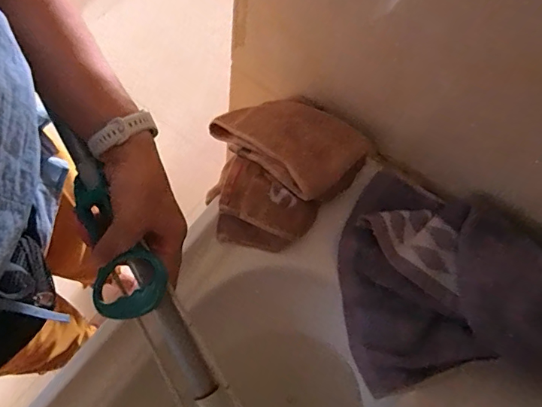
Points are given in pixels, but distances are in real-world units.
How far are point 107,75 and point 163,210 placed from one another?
0.125 metres

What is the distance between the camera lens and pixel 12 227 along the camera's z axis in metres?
0.293

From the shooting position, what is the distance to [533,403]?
47.4 centimetres

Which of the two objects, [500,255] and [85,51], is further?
[500,255]

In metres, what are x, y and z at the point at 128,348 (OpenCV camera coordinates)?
(-0.169, 0.171, 0.506)

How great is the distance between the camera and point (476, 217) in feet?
1.711

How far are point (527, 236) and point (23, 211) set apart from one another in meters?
0.487

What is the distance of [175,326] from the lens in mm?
403

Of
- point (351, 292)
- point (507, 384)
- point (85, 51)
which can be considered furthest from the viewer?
point (351, 292)

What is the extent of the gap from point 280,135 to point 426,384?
13.04 inches

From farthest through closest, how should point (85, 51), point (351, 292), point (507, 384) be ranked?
1. point (351, 292)
2. point (507, 384)
3. point (85, 51)

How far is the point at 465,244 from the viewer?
0.524 m

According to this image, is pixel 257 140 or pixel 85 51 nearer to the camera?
pixel 85 51

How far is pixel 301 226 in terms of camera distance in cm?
54.9

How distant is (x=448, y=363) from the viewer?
51.6cm

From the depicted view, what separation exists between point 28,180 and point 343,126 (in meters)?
0.376

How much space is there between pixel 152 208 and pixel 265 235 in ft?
0.649

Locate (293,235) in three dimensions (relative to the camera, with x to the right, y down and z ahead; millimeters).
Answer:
(25, 39, 549)

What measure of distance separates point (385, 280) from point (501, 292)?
4.56 inches

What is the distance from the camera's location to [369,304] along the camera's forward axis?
0.551 metres

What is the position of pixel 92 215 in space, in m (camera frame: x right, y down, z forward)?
(-0.167, 0.011, 0.397)

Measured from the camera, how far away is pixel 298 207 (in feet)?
1.805

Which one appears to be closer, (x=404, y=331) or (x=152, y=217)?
(x=152, y=217)
